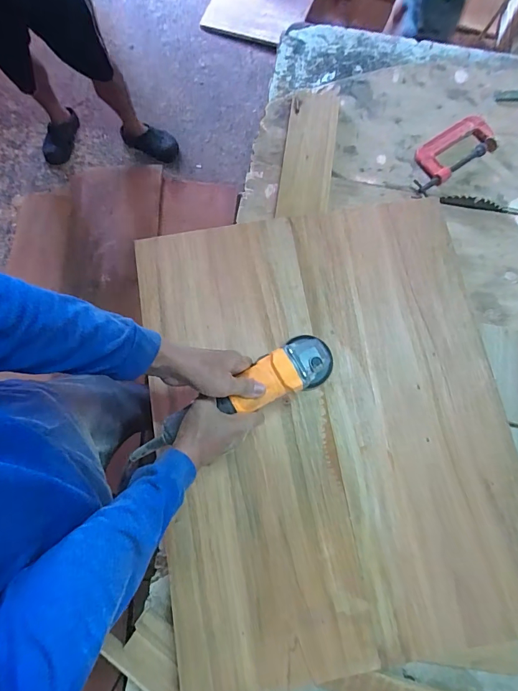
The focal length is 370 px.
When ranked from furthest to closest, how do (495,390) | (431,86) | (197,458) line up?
1. (431,86)
2. (495,390)
3. (197,458)

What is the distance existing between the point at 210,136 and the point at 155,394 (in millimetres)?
1539

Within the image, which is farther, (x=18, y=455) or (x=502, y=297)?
(x=502, y=297)

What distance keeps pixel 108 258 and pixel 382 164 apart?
1134 mm

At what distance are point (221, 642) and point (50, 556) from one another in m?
0.330

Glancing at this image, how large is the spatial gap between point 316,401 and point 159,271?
0.360 m

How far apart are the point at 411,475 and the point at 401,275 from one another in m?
0.341

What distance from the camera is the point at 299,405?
0.604 meters

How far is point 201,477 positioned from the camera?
0.579 meters

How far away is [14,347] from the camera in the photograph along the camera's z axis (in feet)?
1.096

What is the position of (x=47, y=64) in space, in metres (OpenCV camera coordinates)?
(-0.987, -1.307, 1.710)

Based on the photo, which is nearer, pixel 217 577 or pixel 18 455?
pixel 18 455

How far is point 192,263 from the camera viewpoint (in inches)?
26.12

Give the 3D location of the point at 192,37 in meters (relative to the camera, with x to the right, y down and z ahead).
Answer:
(-0.323, -1.498, 1.799)

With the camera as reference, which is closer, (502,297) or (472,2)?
(502,297)

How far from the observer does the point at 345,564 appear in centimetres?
54.6

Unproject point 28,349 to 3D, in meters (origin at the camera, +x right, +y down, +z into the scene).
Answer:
(-0.217, 0.004, 0.342)

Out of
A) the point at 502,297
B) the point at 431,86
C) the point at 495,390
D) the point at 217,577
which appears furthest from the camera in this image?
the point at 431,86

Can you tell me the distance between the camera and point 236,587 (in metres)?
0.542

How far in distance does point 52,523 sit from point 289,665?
41.3cm

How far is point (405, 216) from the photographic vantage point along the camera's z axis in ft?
2.279

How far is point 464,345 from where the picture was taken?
637 millimetres

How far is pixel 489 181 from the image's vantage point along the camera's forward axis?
0.745 metres
